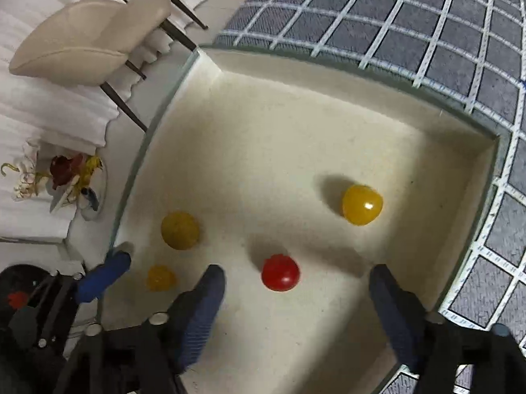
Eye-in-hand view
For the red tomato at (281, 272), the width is 0.021 meters.
